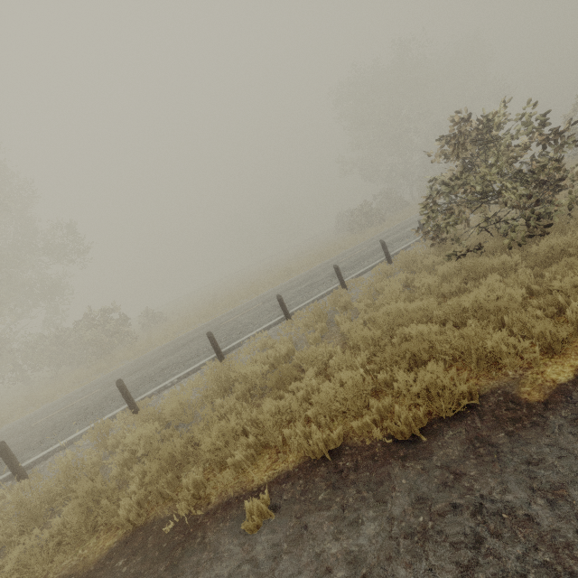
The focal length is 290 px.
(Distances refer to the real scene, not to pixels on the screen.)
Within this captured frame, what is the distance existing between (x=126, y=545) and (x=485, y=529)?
4.37 meters

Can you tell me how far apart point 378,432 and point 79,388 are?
49.0 feet

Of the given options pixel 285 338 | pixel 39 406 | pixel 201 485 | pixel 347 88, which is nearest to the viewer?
pixel 201 485

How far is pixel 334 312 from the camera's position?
352 inches

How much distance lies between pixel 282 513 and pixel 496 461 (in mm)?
2424

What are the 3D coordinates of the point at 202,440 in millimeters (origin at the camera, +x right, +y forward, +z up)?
(-1390, 4656, -2437)

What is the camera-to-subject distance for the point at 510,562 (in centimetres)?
225

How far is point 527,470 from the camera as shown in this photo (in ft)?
9.12

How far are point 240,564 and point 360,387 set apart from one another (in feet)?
8.10

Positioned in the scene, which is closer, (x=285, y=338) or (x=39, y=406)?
(x=285, y=338)

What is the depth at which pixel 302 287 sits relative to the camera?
1355 cm

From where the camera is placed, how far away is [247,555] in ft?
10.3

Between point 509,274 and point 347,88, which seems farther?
point 347,88

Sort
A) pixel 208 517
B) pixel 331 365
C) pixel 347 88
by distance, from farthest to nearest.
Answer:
pixel 347 88 > pixel 331 365 > pixel 208 517

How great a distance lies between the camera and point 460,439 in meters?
3.36

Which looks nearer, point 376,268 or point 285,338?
point 285,338

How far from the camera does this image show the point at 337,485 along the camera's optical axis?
3459 millimetres

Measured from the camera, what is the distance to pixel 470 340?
3986mm

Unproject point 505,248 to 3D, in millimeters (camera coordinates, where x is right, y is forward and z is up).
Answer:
(5382, 7191, 1000)

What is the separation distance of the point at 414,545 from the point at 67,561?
475cm

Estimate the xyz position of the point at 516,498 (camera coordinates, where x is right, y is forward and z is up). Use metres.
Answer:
(2.06, 2.62, -1.89)
